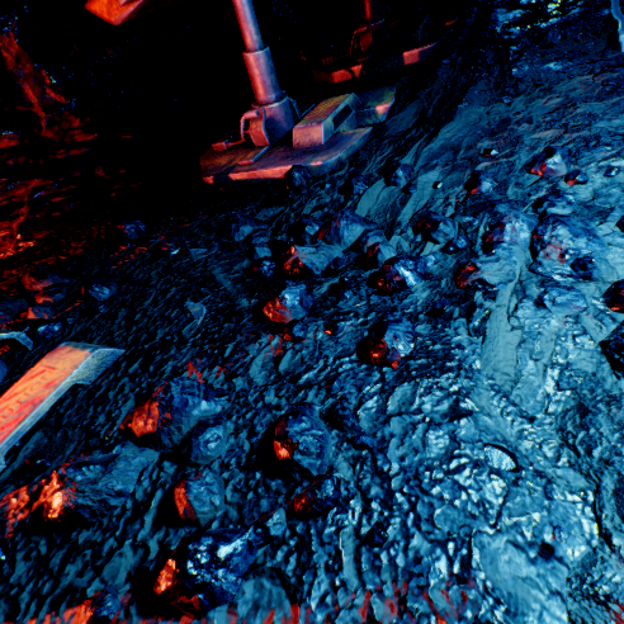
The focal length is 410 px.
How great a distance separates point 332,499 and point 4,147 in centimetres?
472

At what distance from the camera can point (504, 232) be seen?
6.49 feet

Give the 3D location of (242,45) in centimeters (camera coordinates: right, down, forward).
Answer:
(-114, -449, 666)

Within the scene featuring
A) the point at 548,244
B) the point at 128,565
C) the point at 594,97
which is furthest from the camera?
the point at 594,97

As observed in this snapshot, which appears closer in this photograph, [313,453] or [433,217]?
[313,453]

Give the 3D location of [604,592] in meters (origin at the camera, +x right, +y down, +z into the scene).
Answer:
(0.72, 0.68, 0.98)

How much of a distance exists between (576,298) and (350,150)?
2.37 metres

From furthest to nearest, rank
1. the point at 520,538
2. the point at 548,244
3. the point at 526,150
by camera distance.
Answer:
the point at 526,150
the point at 548,244
the point at 520,538

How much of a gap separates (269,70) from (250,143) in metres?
0.82

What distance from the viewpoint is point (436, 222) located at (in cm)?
221

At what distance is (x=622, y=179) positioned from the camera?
209 cm

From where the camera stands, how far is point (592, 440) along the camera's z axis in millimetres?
1230

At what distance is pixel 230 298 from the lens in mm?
2391

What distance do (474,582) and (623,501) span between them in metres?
0.48

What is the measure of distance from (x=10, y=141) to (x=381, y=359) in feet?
14.7

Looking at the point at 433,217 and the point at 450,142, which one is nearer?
the point at 433,217

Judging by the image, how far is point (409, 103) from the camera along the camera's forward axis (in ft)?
13.3

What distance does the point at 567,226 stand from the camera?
6.12ft

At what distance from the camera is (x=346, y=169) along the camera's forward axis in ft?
10.8

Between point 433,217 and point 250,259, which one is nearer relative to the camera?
point 433,217

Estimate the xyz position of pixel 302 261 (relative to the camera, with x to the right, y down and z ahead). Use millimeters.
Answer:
(-44, -292, 2310)

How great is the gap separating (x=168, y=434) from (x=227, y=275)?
1.20 metres

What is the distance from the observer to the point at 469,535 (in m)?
1.12
